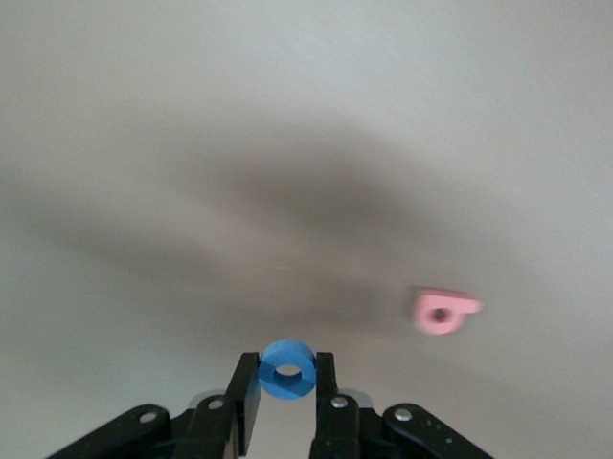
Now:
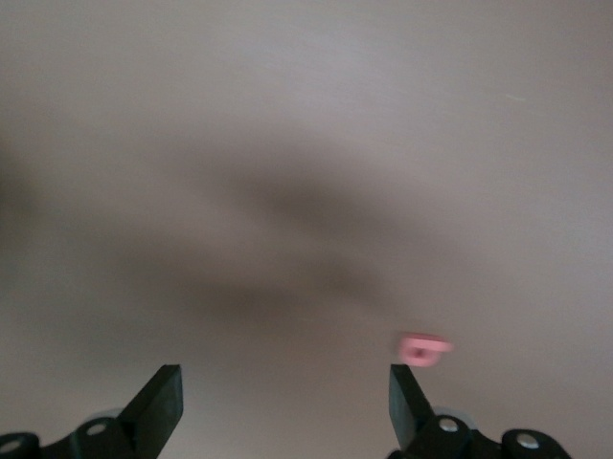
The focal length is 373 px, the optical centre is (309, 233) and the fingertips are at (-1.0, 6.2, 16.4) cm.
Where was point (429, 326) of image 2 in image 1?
[454, 280]
